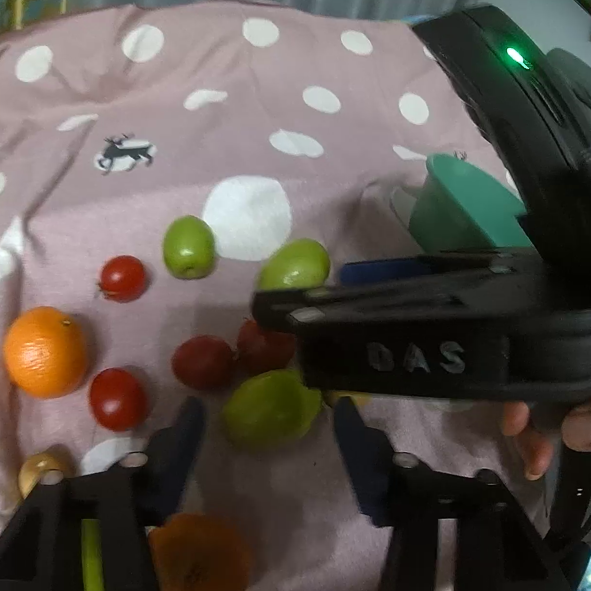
### If a tool must reach the orange at pixel [45, 347] from the side facing the smaller green fruit at pixel [273, 408], is that left or right, from the camera's view? Return JSON.
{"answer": "right"}

### Explaining to a person looking back at the camera: is the orange at pixel [45, 347] on their right or left relative to the smaller green fruit at pixel [273, 408]? Return JSON.
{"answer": "right"}

